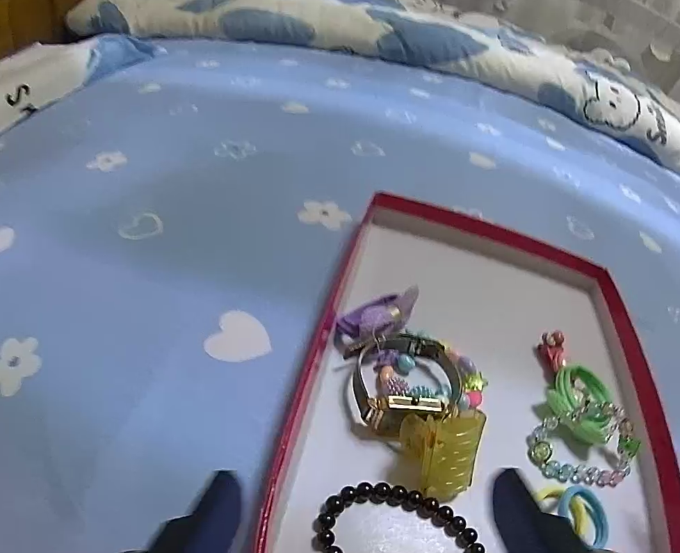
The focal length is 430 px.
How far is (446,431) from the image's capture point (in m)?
0.16

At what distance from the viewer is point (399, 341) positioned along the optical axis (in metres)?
0.23

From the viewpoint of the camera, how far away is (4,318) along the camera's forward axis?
21.5 cm

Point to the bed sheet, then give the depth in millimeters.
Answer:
(96, 321), 227 millimeters

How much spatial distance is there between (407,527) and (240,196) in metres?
0.29

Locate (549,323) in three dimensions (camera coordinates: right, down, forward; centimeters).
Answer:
(15.3, 2.9, 28.7)

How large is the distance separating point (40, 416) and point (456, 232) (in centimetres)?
31.5

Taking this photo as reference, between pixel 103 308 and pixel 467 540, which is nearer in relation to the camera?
pixel 467 540

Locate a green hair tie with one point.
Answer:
(579,404)

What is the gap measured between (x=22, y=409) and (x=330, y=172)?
12.84 inches

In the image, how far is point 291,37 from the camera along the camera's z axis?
2.794 ft

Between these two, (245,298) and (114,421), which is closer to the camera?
(114,421)

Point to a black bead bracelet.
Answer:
(402, 543)

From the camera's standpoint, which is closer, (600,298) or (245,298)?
(245,298)

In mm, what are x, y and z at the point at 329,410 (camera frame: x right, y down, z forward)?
(-5, 65, 202)

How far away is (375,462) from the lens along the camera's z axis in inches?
7.18

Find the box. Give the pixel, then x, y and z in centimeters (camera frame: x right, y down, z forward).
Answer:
(659, 418), at (19.7, 7.7, 20.0)

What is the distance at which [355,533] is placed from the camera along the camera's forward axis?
15.4cm

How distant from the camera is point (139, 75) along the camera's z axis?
25.18 inches

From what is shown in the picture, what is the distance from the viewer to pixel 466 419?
168mm

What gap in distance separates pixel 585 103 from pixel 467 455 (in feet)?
3.21
